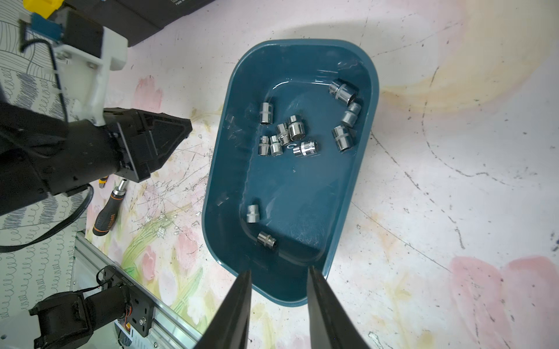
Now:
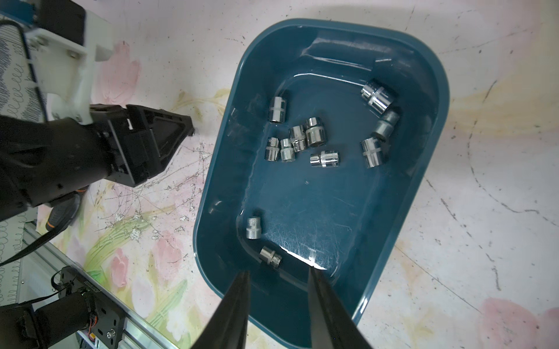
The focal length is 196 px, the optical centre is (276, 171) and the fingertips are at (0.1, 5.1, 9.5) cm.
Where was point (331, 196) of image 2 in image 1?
[313, 180]
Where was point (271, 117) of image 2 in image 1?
[261, 119]
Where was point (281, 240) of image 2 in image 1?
[276, 223]
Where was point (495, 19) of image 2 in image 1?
[432, 18]
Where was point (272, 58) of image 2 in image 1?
[257, 72]
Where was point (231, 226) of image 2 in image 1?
[234, 216]
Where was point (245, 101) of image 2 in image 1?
[240, 109]
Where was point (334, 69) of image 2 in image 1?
[307, 75]
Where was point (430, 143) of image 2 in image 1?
[369, 120]
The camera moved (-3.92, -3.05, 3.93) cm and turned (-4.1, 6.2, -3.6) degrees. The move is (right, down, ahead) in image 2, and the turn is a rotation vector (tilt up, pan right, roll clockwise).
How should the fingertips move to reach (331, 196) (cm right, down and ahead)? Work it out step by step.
In image 1: (313, 180)
Lens distortion: small
Without the rotation = (313, 180) rotated by (4.1, -6.2, 3.6) degrees = (291, 168)
Shift in x = 291 - 331 = -40 px
Pixels from centre = 291 - 276 = 15 px
Depth = (focal length * move right - pixels from centre * move ahead) / shift = (196 * (-3.92) - 15 * 3.93) / (-40) = (-768.32 - 58.95) / (-40) = -827.27 / (-40) = 20.7 cm
Right of the camera = (x - centre x) * depth / focal length = (331 - 276) * 20.7 / 196 = 5.8 cm
Down from the camera = (y - centre y) * depth / focal length = (196 - 171) * 20.7 / 196 = 2.6 cm
Offset = (right, down, depth) - fingertips = (5.8, 2.6, 20.7) - (0.1, 5.1, 9.5) = (5.7, -2.5, 11.2) cm
If I closed now, would that point be between the fingertips? no
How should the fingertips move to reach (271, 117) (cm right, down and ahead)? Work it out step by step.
In image 1: (261, 119)
Lens distortion: small
Without the rotation = (261, 119) rotated by (4.1, -6.2, 3.6) degrees = (243, 101)
Shift in x = 243 - 271 = -28 px
Pixels from centre = 243 - 276 = -33 px
Depth = (focal length * move right - pixels from centre * move ahead) / shift = (196 * (-3.92) - (-33) * 3.93) / (-28) = (-768.32 - (-129.69)) / (-28) = -638.63 / (-28) = 22.8 cm
Right of the camera ~ -0.6 cm
Down from the camera ~ -5.8 cm
Offset = (right, down, depth) - fingertips = (-0.6, -5.8, 22.8) - (0.1, 5.1, 9.5) = (-0.7, -10.9, 13.3) cm
If I closed now, would that point be between the fingertips? no
